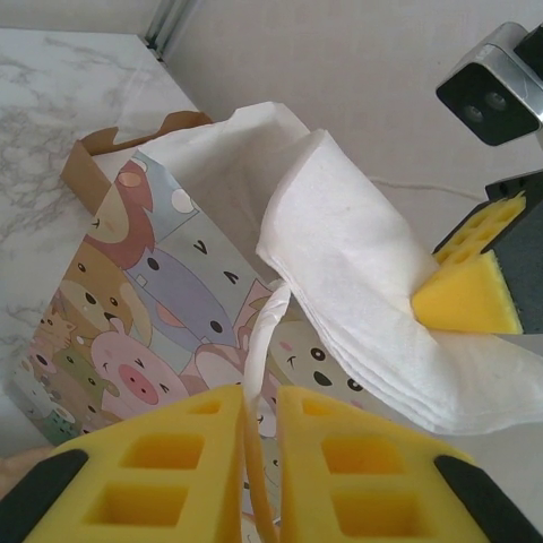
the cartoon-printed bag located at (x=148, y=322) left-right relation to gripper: left
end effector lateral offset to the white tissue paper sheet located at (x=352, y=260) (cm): right: 3.4
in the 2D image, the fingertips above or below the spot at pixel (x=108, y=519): above
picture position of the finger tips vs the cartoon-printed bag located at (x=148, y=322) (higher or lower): lower
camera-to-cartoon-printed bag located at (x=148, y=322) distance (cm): 19.8
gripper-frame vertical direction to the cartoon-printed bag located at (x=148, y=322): down
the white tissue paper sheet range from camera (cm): 17.2
